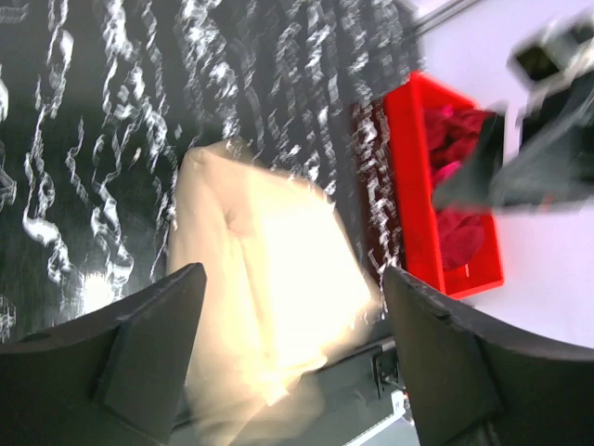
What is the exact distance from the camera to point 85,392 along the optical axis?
6.7 centimetres

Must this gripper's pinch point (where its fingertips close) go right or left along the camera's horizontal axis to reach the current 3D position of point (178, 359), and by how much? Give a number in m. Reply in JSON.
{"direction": "left", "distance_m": 0.037}

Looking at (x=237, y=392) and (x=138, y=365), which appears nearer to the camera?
(x=138, y=365)

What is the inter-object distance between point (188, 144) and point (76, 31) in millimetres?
157

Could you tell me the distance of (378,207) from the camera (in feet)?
2.215

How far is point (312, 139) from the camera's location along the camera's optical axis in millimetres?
582

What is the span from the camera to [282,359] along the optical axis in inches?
17.45

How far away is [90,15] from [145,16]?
62 mm

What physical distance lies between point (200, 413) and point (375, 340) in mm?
327

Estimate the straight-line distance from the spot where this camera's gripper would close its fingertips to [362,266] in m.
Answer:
0.488

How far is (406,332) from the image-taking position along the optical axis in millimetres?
118

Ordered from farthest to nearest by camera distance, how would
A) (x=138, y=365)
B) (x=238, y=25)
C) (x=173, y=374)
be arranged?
1. (x=238, y=25)
2. (x=173, y=374)
3. (x=138, y=365)

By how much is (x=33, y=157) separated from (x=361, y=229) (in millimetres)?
471

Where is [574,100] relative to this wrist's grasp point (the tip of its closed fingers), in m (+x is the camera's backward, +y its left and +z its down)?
(-0.114, -0.206, -0.112)

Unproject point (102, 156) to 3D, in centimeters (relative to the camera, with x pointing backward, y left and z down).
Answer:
(-37.3, 20.4, -7.3)

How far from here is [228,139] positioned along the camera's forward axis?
0.478 meters

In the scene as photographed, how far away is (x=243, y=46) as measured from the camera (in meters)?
0.515

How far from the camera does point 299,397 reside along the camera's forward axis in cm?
49.4

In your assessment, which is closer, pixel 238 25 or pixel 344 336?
pixel 238 25

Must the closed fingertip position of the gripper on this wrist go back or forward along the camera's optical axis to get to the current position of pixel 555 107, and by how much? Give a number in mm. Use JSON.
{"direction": "forward", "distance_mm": 128}

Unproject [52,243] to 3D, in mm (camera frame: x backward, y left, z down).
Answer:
(-335, 230, 16)

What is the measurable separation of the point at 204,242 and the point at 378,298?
0.356 meters

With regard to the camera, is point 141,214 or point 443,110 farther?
point 443,110

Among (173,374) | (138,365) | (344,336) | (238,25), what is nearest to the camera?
(138,365)

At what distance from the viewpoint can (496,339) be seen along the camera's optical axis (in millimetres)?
74

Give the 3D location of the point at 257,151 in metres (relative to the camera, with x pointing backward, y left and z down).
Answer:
(-0.508, 0.057, -0.104)

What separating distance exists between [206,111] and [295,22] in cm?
25.9
